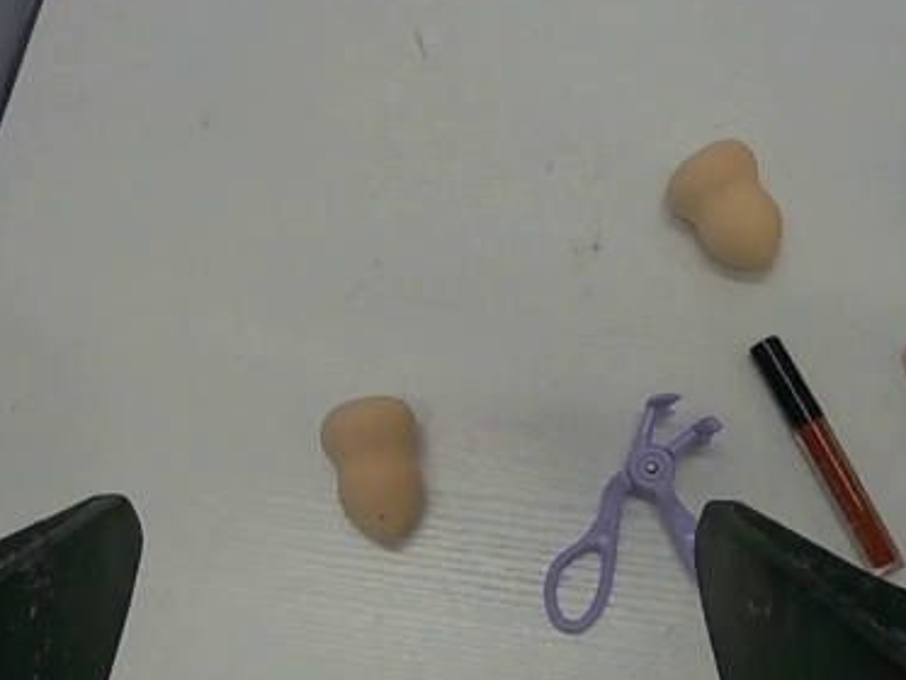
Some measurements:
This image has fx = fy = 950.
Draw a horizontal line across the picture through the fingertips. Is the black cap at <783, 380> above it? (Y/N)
Y

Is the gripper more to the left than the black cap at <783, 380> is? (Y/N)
Y

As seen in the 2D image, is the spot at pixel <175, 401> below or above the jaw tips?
above

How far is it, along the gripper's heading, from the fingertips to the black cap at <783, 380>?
about 17.2 cm

